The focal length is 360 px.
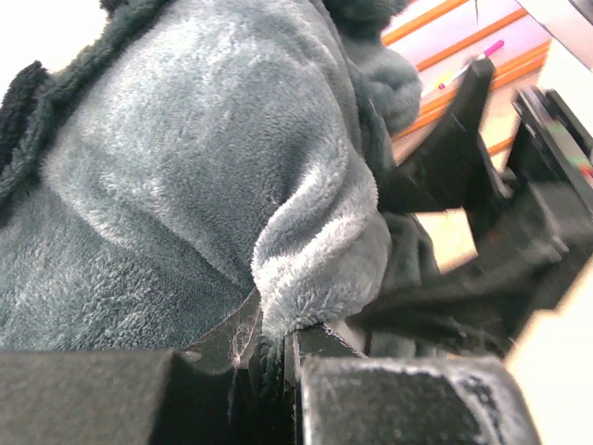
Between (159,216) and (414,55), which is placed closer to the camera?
(159,216)

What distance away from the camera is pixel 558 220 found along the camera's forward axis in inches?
4.70

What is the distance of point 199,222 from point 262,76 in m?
0.048

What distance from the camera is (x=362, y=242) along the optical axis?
0.109m

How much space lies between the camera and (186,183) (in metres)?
0.108

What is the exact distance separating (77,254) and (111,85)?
5.5cm

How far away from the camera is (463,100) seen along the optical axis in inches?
7.72

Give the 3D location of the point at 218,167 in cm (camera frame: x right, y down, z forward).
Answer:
(-2.5, -1.8, 10.8)

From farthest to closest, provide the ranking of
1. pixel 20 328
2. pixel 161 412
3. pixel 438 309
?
1. pixel 438 309
2. pixel 20 328
3. pixel 161 412

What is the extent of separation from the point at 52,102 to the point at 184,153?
4.8 centimetres

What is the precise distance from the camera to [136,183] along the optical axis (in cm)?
10.8

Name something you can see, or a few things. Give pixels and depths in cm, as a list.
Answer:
- grey fabric (306, 278): 9.6 cm

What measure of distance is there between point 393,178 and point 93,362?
0.221m

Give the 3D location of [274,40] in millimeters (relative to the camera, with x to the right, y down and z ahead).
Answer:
(-8, -58, 112)

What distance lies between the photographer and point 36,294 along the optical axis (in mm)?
108

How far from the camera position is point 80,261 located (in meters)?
0.109

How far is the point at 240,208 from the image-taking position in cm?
11.2

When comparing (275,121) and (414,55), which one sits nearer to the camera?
(275,121)
